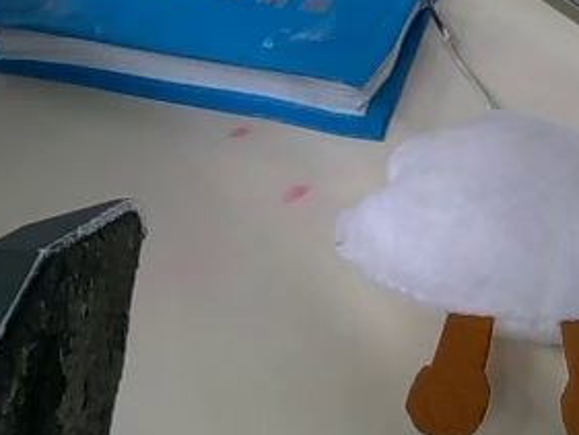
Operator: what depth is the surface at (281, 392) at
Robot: Looks like 20.9cm.
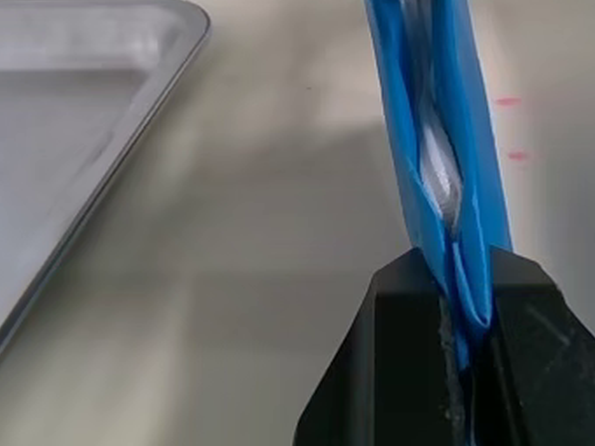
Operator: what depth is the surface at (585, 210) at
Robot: Looks like 19.5cm.
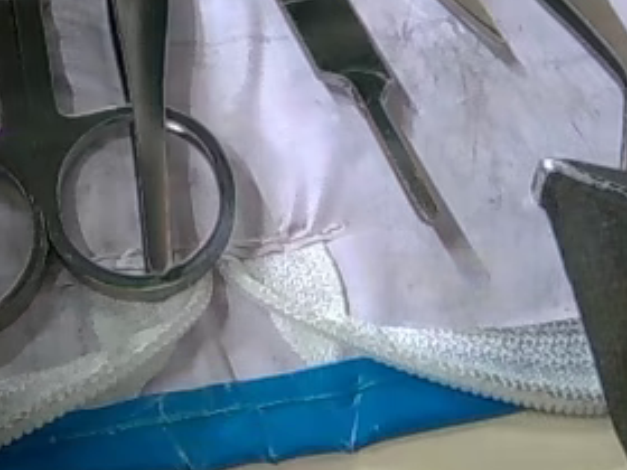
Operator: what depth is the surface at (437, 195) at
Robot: Looks like 11.4cm.
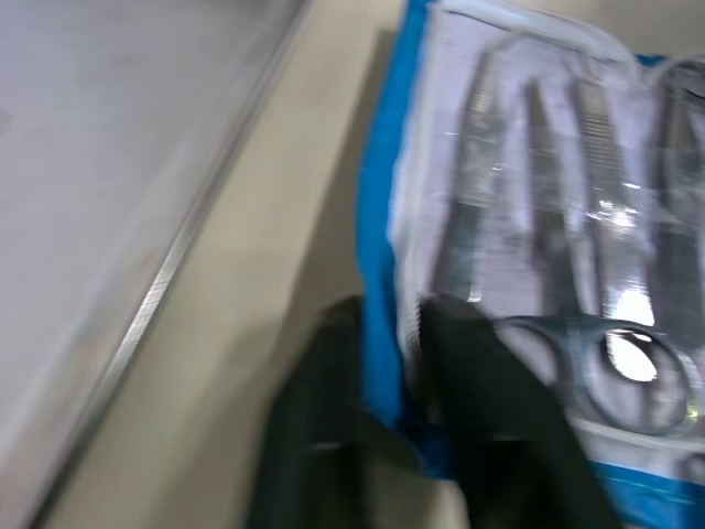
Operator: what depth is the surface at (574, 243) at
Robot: Looks like 11.4cm.
